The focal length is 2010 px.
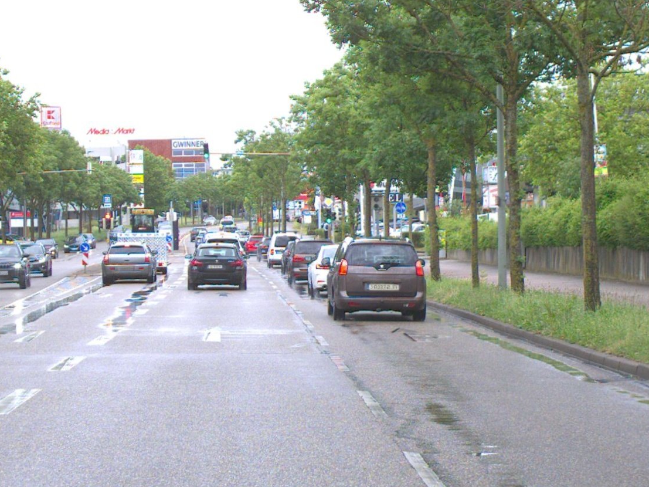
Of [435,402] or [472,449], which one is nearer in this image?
[472,449]

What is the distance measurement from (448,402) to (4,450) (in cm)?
608

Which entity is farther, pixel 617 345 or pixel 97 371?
pixel 617 345

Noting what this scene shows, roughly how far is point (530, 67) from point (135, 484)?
89.8 ft

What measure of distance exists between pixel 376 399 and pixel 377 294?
18859 millimetres

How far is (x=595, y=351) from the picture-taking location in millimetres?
26915

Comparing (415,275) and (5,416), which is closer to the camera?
(5,416)

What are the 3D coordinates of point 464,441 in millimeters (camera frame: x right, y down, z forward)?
(1095, 1535, 15720)

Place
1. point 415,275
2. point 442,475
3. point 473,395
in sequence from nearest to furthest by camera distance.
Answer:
point 442,475 → point 473,395 → point 415,275

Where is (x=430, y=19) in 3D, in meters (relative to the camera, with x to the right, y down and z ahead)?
(2.40, -5.06, 45.79)

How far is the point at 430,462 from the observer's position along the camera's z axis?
14262mm

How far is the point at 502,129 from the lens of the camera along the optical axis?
1900 inches

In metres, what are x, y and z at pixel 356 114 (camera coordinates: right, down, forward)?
(1.11, -4.54, 70.97)

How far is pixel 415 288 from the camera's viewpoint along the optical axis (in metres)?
38.0

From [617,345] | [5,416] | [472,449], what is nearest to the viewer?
[472,449]

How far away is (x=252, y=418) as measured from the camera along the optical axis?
1715 centimetres

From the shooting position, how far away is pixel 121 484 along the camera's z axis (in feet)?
41.2

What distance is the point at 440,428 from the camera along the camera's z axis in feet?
54.9

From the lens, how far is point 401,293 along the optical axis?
125ft

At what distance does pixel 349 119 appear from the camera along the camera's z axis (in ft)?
238

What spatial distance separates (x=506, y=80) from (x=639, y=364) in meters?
15.9

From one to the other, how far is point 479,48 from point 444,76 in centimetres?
774

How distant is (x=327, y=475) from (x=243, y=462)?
0.91m
